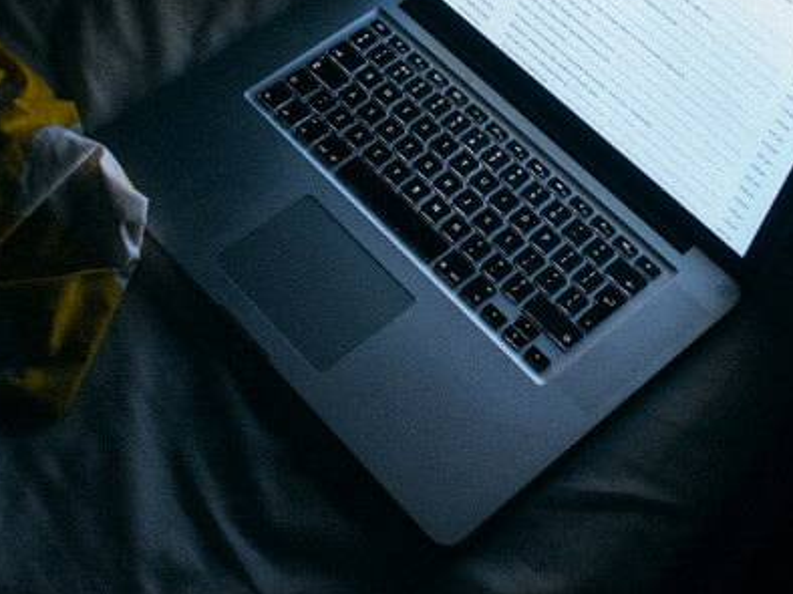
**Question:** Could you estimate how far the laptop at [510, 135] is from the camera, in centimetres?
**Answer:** 96.6 cm

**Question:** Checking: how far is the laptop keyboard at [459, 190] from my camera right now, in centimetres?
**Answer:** 93.5 cm

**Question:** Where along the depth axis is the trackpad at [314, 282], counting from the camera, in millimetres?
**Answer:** 885 mm

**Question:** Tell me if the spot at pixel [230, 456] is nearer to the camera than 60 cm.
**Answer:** no

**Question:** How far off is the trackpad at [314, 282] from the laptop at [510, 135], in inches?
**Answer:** 6.8 in

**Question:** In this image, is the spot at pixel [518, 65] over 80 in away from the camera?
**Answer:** no

